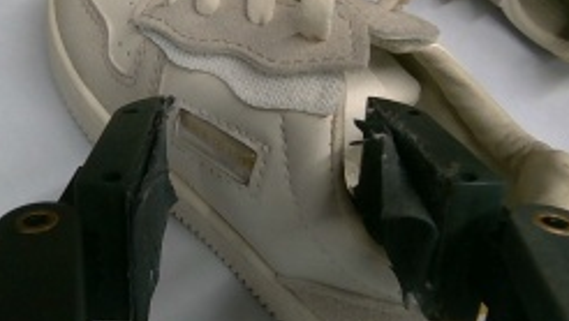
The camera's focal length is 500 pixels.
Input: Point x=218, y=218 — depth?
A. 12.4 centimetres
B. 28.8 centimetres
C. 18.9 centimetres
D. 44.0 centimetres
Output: A. 12.4 centimetres
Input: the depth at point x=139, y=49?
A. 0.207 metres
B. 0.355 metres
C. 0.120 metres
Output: C. 0.120 metres
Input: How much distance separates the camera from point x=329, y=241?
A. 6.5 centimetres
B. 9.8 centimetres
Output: B. 9.8 centimetres
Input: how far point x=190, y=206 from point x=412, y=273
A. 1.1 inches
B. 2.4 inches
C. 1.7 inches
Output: B. 2.4 inches
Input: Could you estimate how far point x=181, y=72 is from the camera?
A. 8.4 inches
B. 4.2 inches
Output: B. 4.2 inches
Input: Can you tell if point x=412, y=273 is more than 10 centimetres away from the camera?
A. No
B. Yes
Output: A. No
